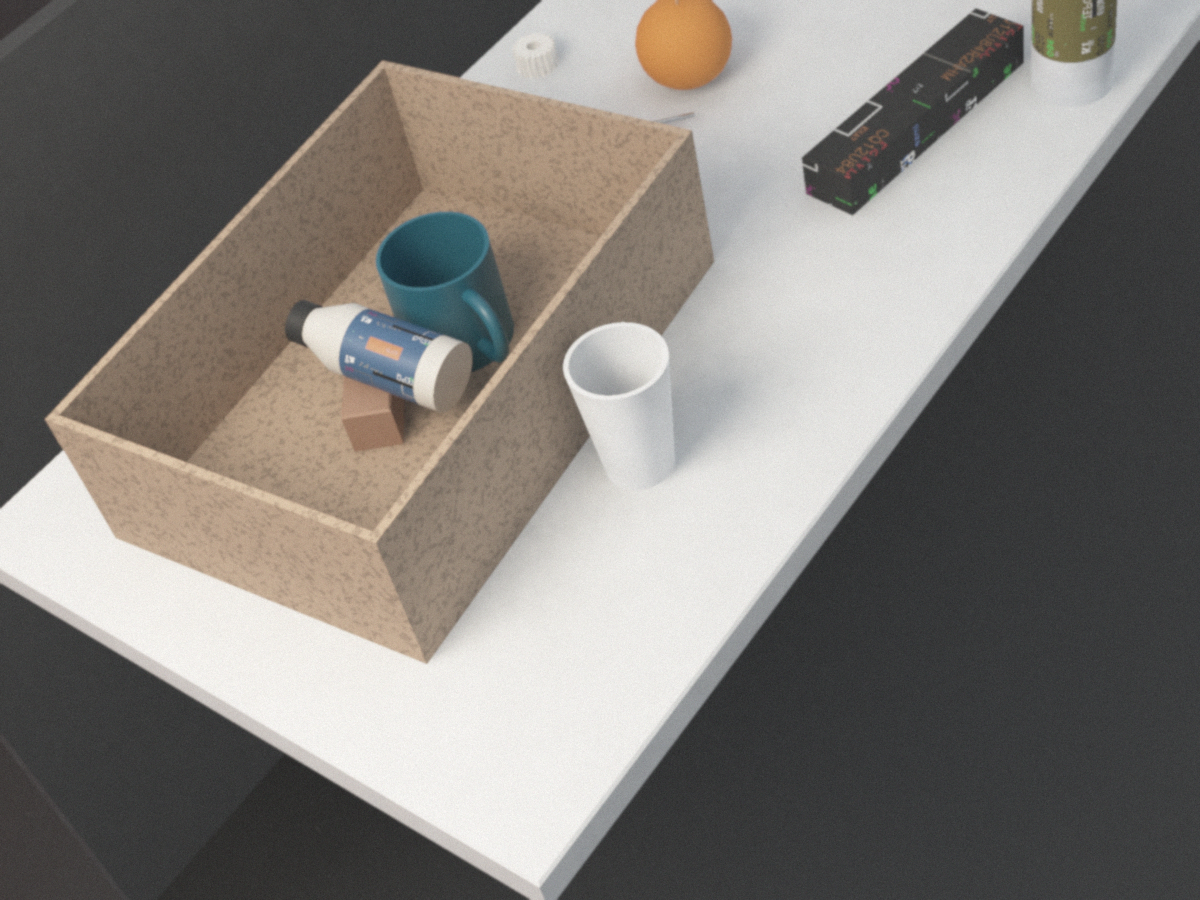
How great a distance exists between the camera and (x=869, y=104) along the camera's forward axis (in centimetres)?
133.2

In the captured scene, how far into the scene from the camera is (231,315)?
1254 millimetres

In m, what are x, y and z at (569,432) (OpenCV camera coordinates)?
(-0.020, -0.011, 1.183)

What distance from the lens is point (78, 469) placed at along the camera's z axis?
3.831ft

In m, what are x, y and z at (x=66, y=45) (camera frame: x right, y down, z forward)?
(-0.412, -0.312, 1.399)

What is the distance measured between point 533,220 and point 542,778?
485 mm

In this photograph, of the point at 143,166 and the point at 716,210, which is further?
the point at 143,166

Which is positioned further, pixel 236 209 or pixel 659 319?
pixel 236 209

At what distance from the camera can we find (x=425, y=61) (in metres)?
1.75

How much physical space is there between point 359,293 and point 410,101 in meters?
0.15

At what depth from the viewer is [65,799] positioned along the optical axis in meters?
1.70

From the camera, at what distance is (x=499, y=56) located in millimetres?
1515

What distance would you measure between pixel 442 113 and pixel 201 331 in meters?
0.25

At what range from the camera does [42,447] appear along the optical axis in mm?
1523

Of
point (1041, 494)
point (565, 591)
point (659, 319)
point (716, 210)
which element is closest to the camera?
point (565, 591)

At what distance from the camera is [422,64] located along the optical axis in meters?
1.75

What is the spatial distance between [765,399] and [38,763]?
0.83m
